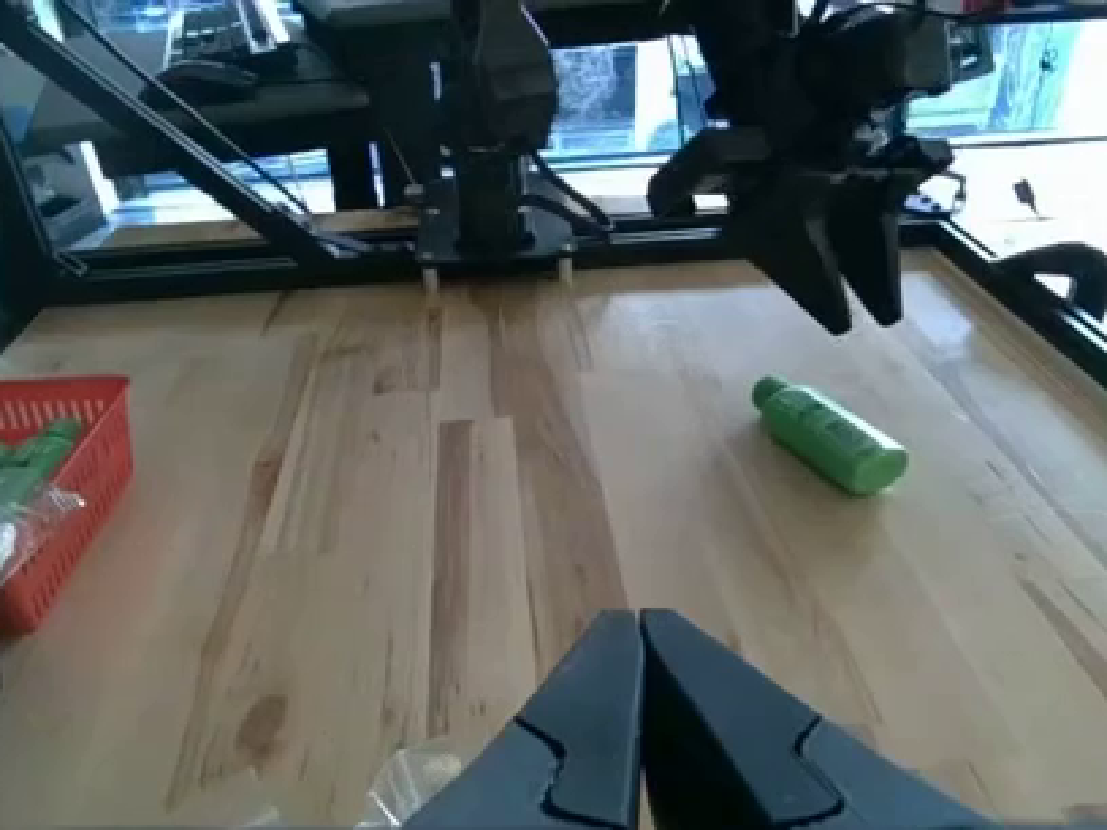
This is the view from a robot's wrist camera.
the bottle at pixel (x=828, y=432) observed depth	460 millimetres
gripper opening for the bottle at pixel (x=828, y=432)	36 millimetres
